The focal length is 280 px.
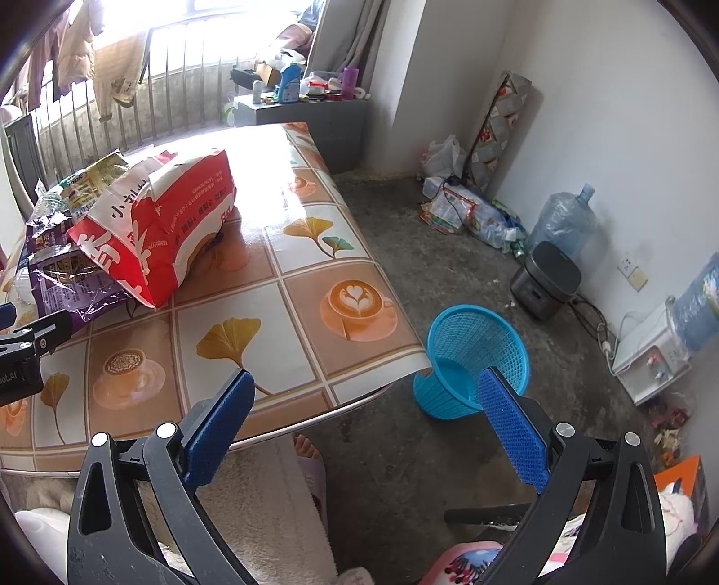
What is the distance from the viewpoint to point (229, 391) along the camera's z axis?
0.286ft

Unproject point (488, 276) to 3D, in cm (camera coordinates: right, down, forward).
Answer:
(48.8, -8.6, 104.1)

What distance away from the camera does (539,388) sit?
2.471ft

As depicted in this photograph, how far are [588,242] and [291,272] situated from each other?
4.695 feet

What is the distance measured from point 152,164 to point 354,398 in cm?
30.8

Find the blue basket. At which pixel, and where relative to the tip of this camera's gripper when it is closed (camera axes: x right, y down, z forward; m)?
[476,355], offset (0.290, 0.116, 0.558)

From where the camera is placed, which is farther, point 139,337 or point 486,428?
point 486,428

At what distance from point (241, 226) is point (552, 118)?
1501mm

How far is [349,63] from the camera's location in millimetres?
1073

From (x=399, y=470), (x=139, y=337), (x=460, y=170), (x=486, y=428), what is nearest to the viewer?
(x=139, y=337)

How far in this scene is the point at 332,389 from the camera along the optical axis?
0.577 feet

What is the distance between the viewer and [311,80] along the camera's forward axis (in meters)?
1.023

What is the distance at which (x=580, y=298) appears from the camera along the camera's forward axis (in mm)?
1107

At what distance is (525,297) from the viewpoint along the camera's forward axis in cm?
91.9

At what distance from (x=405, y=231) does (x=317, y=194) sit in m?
0.831

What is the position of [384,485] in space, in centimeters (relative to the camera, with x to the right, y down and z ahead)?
(3.9, 43.4, 53.3)

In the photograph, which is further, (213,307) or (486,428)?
(486,428)

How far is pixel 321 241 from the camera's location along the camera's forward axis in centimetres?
26.3
